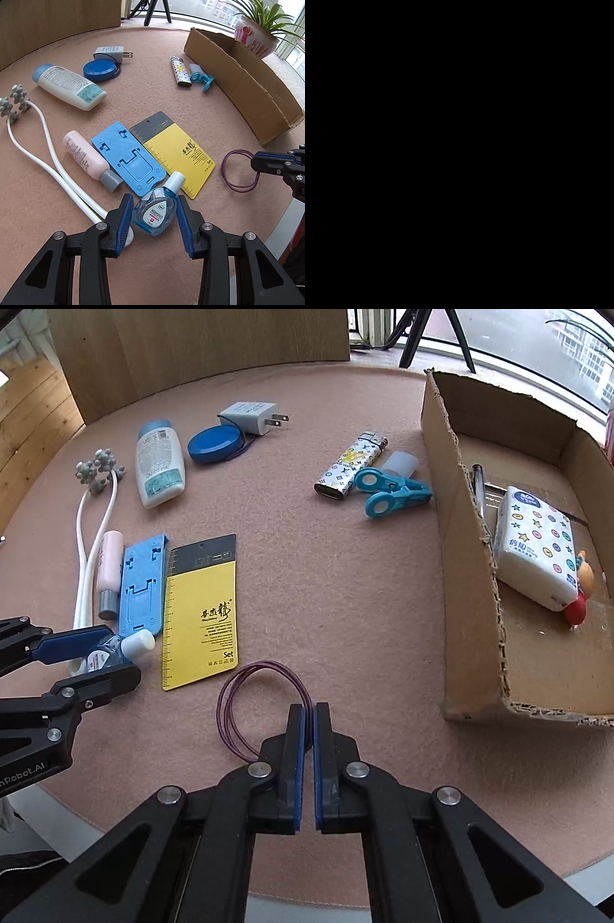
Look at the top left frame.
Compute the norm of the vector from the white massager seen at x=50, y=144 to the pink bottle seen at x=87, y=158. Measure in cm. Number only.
5.3
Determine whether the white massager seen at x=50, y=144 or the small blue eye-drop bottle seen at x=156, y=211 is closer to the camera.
small blue eye-drop bottle
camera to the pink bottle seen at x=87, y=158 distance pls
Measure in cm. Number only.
11.9
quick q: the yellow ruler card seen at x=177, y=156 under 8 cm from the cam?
No
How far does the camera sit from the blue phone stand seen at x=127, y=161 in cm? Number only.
13.8
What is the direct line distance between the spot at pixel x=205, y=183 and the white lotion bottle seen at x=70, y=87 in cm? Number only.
19.1
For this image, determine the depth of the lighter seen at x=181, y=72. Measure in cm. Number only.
20.7
